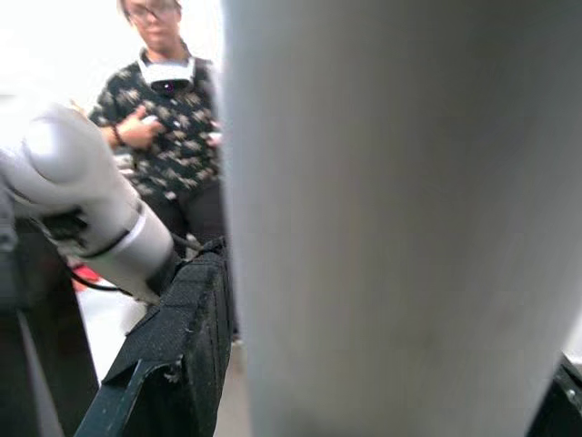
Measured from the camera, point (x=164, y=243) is 28.6 centimetres away.
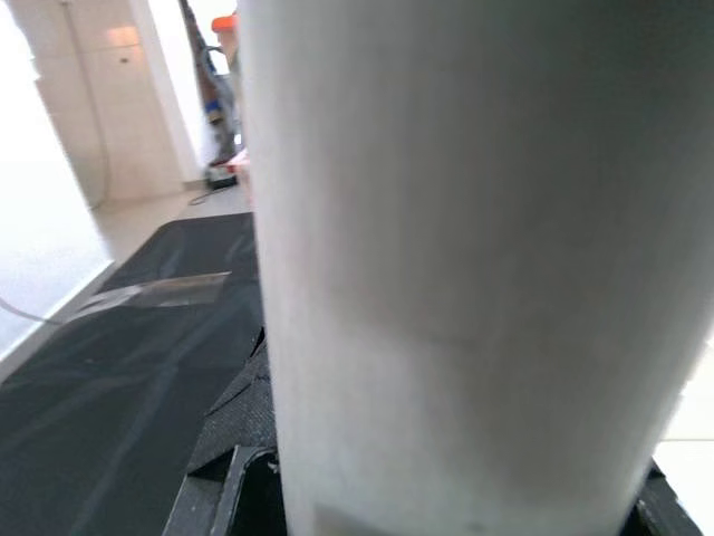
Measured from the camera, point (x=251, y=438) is 6.6 centimetres away.
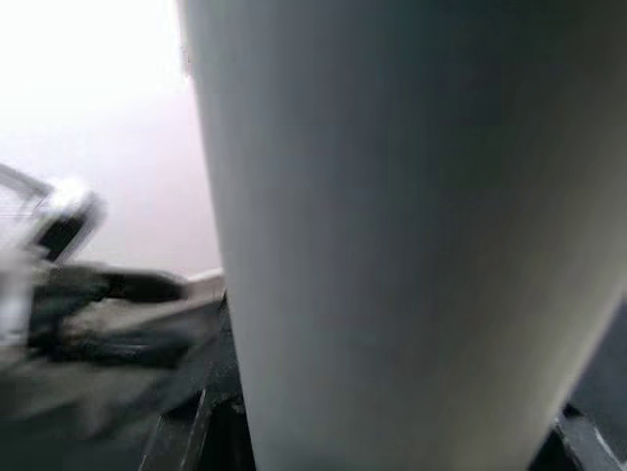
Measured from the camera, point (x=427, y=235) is 4.4 centimetres away.
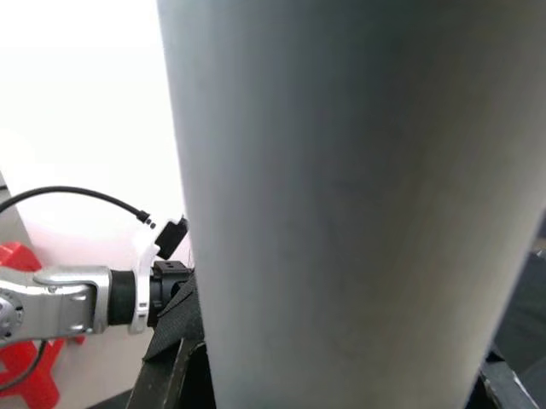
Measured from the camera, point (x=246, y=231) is 5.0 centimetres away.
